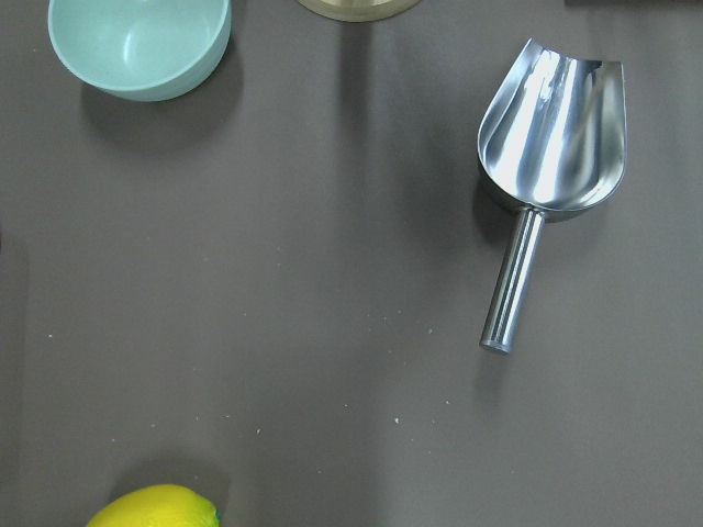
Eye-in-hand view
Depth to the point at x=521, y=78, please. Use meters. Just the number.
0.362
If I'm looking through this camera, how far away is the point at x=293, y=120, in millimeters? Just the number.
398
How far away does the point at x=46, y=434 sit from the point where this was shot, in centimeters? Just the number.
36.9
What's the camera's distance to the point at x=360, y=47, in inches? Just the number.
15.9
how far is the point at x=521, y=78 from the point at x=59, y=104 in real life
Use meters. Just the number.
0.365
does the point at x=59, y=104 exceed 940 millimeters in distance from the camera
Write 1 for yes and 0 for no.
0
